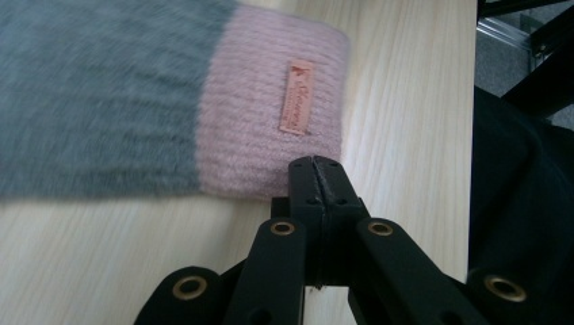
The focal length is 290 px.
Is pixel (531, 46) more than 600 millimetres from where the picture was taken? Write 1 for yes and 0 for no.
1

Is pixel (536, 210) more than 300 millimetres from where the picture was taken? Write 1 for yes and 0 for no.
0

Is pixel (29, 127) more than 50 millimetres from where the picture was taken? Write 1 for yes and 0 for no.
1

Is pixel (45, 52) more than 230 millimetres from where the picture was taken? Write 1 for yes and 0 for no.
0

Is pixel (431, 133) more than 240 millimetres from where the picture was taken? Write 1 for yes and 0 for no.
0

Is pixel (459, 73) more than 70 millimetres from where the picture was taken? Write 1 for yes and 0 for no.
1

